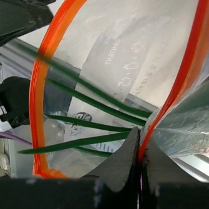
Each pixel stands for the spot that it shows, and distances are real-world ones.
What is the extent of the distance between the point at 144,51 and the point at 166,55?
0.039 metres

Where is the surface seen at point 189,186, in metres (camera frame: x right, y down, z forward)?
(0.011, 0.011, 0.030)

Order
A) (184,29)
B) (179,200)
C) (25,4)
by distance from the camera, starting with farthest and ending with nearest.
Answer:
(184,29) → (25,4) → (179,200)

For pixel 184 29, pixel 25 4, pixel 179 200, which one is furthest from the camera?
pixel 184 29

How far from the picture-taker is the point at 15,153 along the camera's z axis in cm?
88.0

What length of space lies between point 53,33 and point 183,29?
0.798ft

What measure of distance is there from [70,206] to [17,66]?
2.425ft

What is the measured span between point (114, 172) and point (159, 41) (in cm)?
33.3

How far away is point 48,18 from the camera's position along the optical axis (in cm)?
18.0

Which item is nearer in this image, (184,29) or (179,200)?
(179,200)

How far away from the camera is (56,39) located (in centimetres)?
18.1

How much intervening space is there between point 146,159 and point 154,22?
32.5 cm

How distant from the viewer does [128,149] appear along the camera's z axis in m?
0.117

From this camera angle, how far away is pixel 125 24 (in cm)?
40.1

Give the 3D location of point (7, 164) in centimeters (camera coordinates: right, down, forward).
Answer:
(-36.4, 22.5, 94.2)

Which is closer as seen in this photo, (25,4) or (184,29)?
(25,4)

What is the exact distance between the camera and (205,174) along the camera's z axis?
37.5 cm

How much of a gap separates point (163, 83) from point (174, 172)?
0.324 m

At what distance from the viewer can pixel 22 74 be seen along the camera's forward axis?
2.330 ft

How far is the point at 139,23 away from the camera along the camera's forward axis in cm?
39.2

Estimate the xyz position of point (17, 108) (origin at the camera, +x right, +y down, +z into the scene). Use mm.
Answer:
(-158, 5, 461)

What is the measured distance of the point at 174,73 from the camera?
1.243 feet

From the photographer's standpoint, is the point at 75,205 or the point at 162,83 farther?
the point at 162,83
